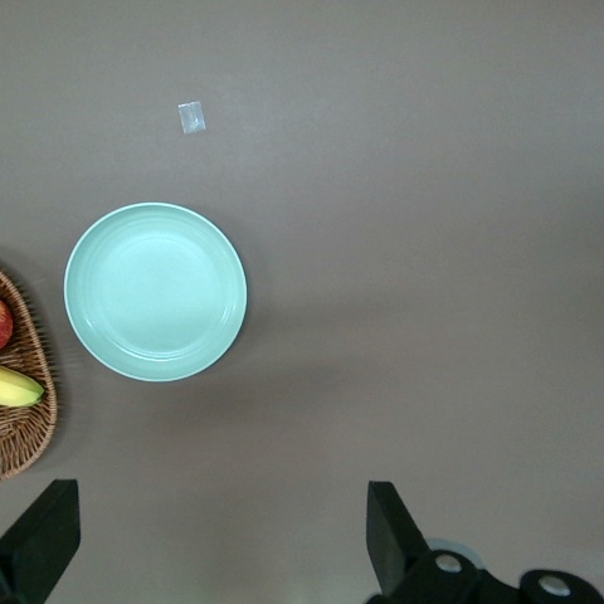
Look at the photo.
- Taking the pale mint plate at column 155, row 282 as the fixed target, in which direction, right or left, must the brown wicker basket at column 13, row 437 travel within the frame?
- right
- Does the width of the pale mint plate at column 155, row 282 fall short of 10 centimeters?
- no
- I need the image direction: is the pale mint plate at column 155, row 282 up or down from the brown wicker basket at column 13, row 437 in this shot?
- up
